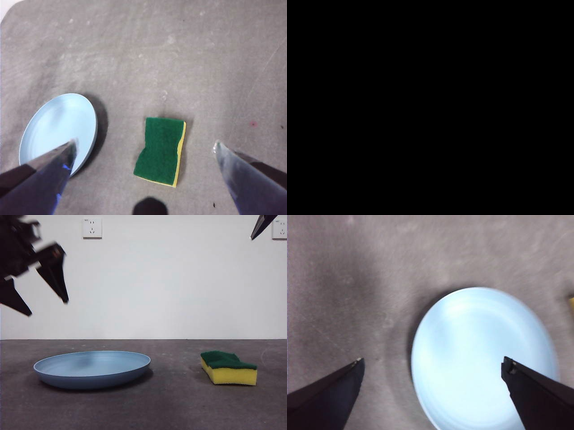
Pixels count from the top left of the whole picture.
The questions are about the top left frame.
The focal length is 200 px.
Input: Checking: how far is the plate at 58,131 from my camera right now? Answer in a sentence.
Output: Relative to the camera, the plate at 58,131 sits at a depth of 45.4 cm.
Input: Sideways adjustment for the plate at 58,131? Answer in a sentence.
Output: To be in line with the plate at 58,131, the fingertips should slide 19.6 cm left.
